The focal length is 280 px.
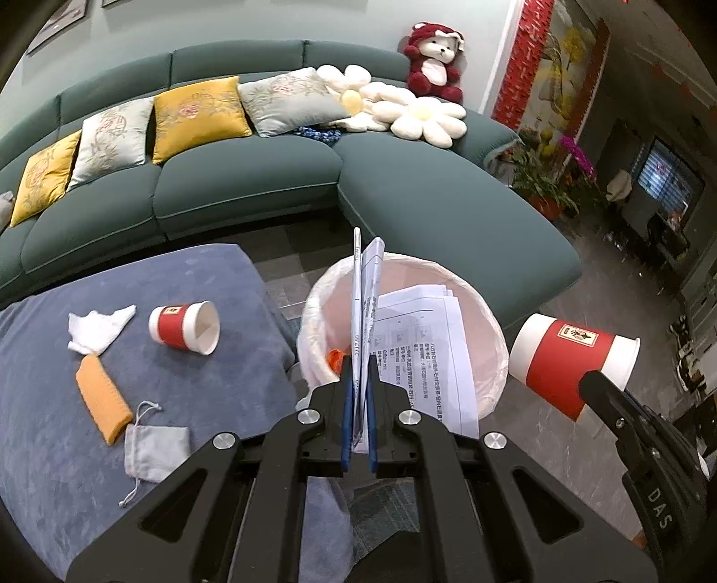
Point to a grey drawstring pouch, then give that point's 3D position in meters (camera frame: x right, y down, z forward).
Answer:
[155, 453], at (-0.239, 0.190, 0.213)

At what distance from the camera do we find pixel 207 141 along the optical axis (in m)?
0.874

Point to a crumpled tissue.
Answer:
[99,330]

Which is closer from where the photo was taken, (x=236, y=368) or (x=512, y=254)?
(x=236, y=368)

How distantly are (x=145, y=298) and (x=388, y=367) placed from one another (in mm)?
426

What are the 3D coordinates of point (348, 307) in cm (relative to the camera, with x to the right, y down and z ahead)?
(-1.7, 2.5, 41.5)

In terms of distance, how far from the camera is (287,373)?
0.347 m

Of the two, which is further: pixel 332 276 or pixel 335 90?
pixel 335 90

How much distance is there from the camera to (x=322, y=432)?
0.075 meters

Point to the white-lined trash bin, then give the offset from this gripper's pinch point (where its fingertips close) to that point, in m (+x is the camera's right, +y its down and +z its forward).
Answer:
(493, 332), offset (0.174, 0.019, 0.195)

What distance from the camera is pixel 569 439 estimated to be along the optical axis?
712 millimetres

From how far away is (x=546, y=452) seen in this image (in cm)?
68.2

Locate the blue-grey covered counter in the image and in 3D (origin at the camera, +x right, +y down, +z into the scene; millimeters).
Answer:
[188, 278], at (-292, -21, 408)

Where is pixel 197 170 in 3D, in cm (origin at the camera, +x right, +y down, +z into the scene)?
(-55.9, -41.7, 76.8)

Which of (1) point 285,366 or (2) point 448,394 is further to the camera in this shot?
(1) point 285,366

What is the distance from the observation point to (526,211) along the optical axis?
898mm

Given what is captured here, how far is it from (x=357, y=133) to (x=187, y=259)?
3.346ft

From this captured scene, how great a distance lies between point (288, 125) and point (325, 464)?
119.9 cm

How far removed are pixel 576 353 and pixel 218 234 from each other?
3.990 ft

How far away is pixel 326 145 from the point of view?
3.319 feet

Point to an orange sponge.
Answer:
(103, 399)

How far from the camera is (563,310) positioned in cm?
119.7
